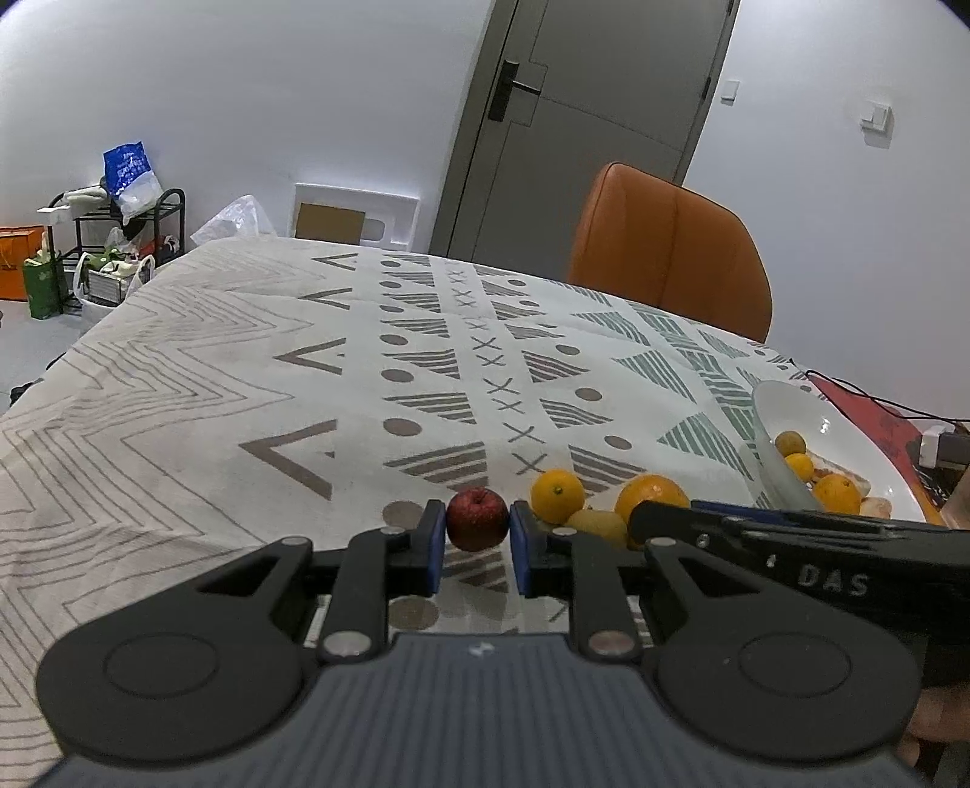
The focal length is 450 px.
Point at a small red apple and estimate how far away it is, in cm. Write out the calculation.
Location: (476, 518)
Edges: (477, 487), (477, 551)
Span in the image = 551 - 487 = 64 px
Physical span: about 2.0 cm
Distance from the camera = focal length * physical span / span in the image = 450 * 2.0 / 64 = 14.1 cm
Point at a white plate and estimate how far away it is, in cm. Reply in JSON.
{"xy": [782, 406], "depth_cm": 31.8}
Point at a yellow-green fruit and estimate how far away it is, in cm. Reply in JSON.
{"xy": [604, 520], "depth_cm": 17.7}
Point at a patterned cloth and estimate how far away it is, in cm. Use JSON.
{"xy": [280, 387], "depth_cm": 22.0}
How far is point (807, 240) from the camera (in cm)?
92.9
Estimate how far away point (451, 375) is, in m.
0.271
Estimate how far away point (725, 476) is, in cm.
25.7
